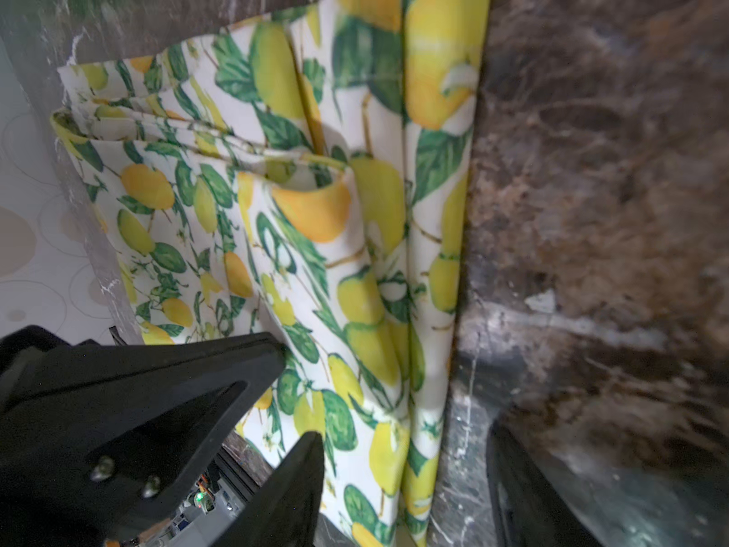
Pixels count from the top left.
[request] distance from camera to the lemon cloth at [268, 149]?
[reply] 9.5 cm
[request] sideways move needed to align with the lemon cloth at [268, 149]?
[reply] left 4.3 cm
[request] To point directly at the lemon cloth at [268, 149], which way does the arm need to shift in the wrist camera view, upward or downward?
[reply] up
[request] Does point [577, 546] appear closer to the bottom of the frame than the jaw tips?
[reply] yes
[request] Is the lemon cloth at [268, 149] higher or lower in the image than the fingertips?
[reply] higher
